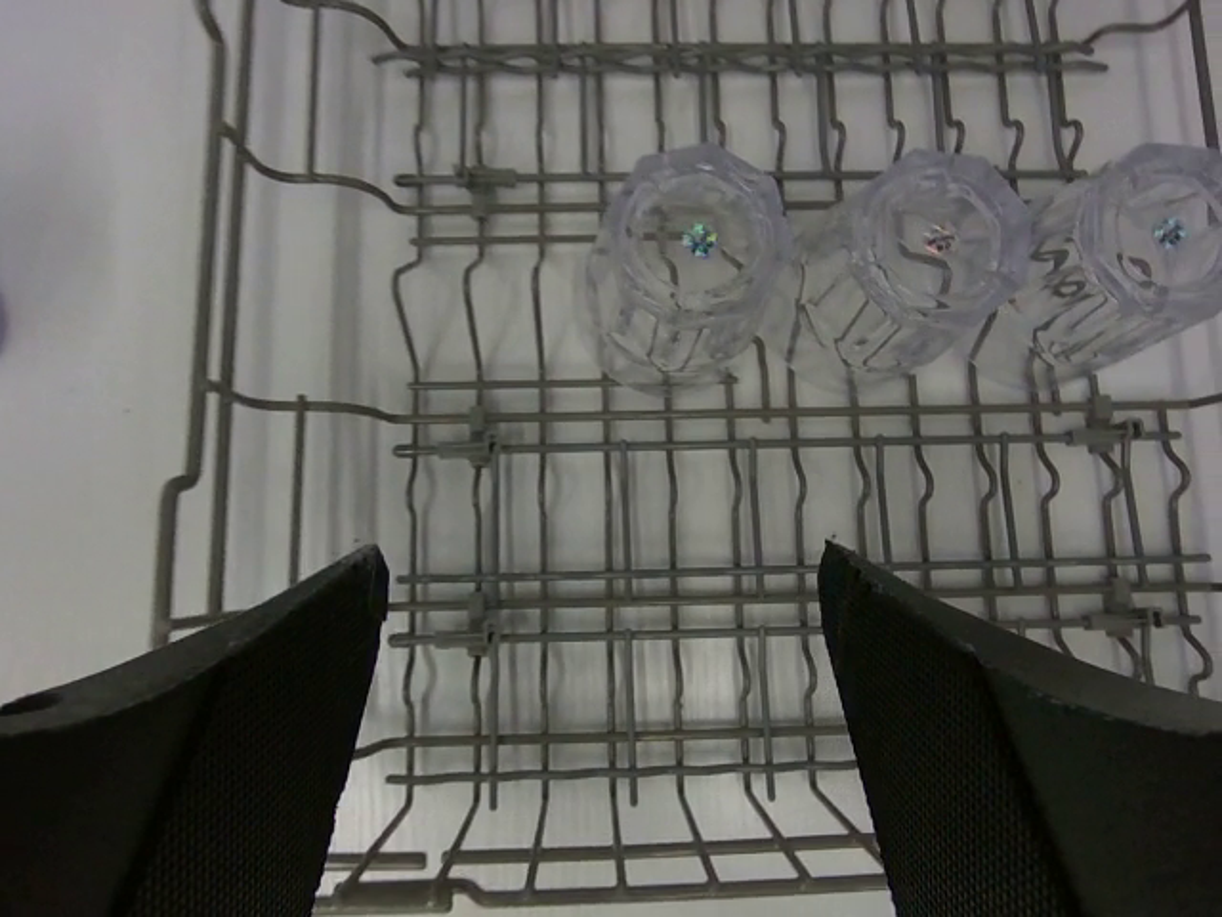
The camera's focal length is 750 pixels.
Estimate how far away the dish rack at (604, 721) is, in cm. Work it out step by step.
Physical size ≈ 43.8 cm
Edges: (186, 456), (1207, 456)
Size in the image = 1207 − 186 = 1021 px
Distance from the camera = focal length × physical size ÷ size in the image = 750 × 43.8 ÷ 1021 = 32.2 cm
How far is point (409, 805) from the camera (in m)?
0.321
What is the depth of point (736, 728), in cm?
32.3
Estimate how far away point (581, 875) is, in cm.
31.9
